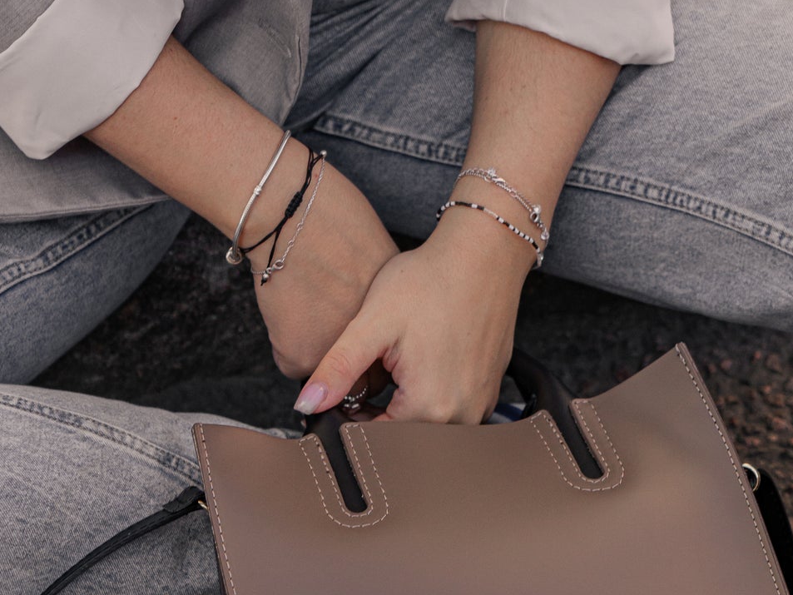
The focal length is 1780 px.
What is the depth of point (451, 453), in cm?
85.4
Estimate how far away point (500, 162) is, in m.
0.972
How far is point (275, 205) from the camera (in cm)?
95.2
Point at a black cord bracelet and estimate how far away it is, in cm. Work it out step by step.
Position in the image: (288, 210)
Endpoints: (255, 252), (315, 151)
Size in pixels = √((315 - 255)² + (252 - 151)²) = 117 px
Physical size ≈ 6.4 cm
Depth = focal length · physical size / size in pixels = 1780 · 6.4 / 117 = 97.4 cm
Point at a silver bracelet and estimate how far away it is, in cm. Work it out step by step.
Position in the image: (253, 198)
Endpoints: (228, 263), (288, 128)
Size in pixels = √((288 - 228)² + (263 - 128)²) = 148 px
Physical size ≈ 8.1 cm
Depth = focal length · physical size / size in pixels = 1780 · 8.1 / 148 = 97.4 cm
